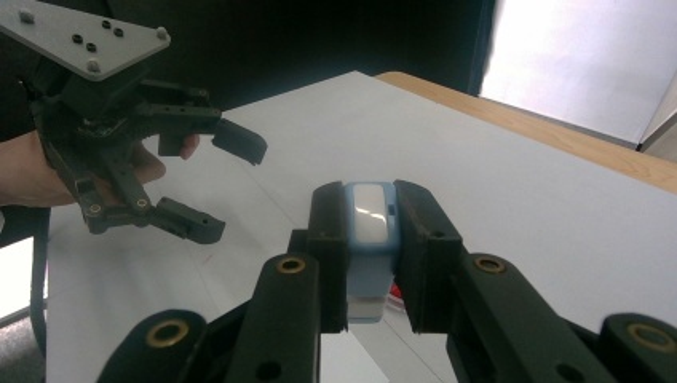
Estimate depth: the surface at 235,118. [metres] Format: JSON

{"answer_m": 0.516}

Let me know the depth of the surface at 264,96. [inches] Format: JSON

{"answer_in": 50.9}

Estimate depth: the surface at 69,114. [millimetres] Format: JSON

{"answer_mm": 197}

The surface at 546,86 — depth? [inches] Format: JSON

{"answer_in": 59.9}

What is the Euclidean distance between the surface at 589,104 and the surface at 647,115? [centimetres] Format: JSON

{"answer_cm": 19.3}

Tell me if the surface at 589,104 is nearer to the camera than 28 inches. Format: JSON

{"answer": false}

